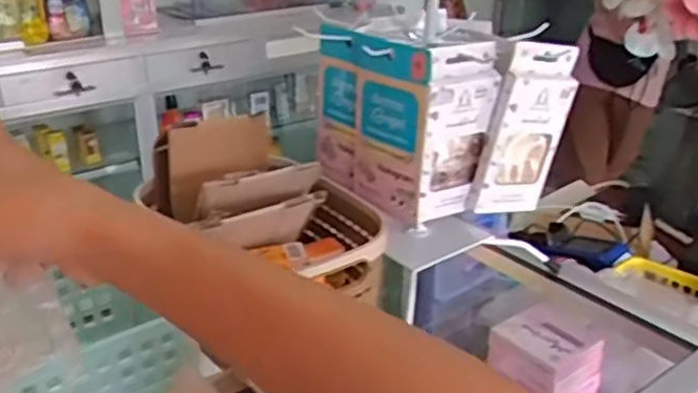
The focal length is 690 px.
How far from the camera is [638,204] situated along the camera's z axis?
1262mm

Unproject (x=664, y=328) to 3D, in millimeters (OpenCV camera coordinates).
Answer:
(268, 112, 599)

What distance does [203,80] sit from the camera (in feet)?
6.34

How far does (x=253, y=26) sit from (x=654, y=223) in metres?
1.11

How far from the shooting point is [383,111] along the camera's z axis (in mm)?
551

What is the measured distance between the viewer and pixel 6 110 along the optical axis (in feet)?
5.38

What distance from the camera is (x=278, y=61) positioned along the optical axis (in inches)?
76.50

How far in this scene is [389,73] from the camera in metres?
0.54

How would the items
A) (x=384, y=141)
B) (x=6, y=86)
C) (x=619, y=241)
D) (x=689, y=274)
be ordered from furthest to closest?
(x=6, y=86) → (x=619, y=241) → (x=689, y=274) → (x=384, y=141)

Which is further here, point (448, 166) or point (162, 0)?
point (162, 0)

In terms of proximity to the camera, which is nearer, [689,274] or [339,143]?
[339,143]

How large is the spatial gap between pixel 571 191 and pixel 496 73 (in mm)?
892

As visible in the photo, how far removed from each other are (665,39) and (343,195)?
854 millimetres

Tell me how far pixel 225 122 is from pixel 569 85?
286 mm

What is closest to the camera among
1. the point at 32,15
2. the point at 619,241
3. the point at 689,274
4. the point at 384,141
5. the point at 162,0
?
the point at 384,141

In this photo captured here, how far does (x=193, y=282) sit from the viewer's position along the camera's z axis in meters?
0.29

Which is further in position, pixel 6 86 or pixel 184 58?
pixel 184 58

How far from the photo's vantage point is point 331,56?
0.59m

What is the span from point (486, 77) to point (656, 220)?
85.7 cm

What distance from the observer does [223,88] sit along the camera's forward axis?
6.541 ft

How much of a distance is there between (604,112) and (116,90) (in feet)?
5.19

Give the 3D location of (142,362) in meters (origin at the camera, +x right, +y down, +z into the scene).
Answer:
(-0.136, 0.109, 0.453)

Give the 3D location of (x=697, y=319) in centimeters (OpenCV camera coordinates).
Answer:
(40.7, 14.4, 82.6)
